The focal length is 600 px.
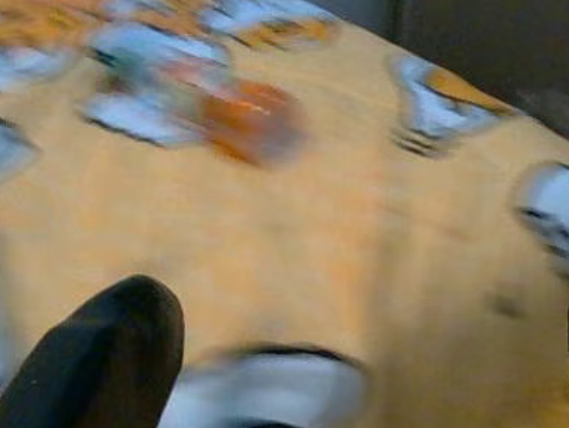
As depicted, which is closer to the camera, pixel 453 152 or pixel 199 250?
pixel 199 250

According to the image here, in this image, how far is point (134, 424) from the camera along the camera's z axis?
81 millimetres

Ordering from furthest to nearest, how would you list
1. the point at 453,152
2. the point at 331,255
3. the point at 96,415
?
1. the point at 453,152
2. the point at 331,255
3. the point at 96,415

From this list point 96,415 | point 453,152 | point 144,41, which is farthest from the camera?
point 144,41

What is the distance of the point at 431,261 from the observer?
365mm

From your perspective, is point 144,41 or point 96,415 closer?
point 96,415

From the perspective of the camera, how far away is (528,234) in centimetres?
40.0

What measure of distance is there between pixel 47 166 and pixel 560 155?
377 mm

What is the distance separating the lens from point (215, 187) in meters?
0.380

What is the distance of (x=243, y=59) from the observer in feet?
1.843

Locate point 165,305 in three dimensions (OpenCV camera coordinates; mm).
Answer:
(-19, 15, 98)

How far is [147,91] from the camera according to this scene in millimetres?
485

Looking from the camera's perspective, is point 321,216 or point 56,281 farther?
point 321,216

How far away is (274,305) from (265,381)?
4.2 centimetres

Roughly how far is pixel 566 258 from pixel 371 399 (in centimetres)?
19.0

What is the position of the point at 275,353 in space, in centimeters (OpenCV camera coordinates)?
(-0.4, 7.2, 30.5)

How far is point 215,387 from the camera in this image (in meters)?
0.291

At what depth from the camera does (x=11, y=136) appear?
16.28 inches

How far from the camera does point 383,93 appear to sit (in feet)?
1.687

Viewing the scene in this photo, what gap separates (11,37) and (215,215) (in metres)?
0.366

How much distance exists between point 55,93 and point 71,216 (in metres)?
0.164

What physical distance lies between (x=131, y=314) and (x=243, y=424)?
8.76 inches

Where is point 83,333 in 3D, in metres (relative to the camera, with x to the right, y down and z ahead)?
(-0.026, 0.015, 0.077)
